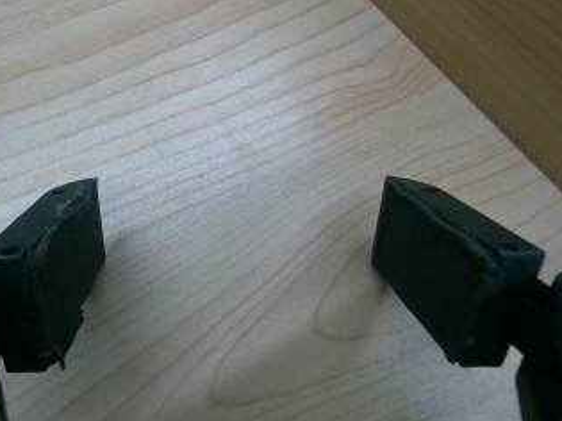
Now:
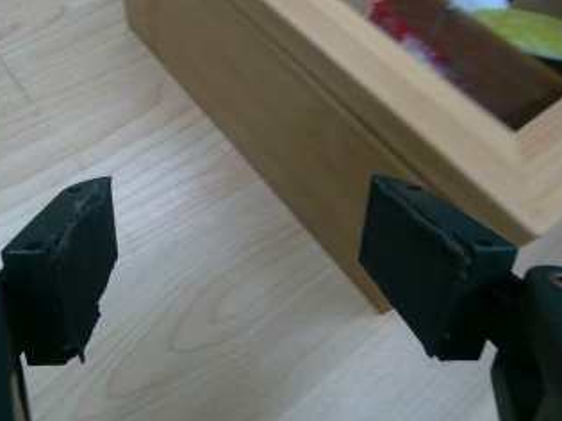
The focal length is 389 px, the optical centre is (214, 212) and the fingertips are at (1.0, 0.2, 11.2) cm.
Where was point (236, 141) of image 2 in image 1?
[404, 27]
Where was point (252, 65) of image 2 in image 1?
out of view
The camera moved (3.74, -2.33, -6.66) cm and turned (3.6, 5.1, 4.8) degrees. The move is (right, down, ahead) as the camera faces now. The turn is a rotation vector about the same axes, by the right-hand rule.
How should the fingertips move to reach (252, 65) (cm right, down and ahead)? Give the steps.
Match in image 1: out of view, so can't triangulate
Depth ≈ 15.9 cm
Right of the camera = (x - centre x) × depth / focal length = (252 - 214) × 15.9 / 389 = 1.6 cm
Down from the camera = (y - centre y) × depth / focal length = (65 - 212) × 15.9 / 389 = -6.0 cm
Offset = (right, down, depth) - fingertips = (1.6, -6.0, 15.9) - (1.0, 0.2, 11.2) = (0.6, -6.2, 4.7) cm
Between the fingers? no
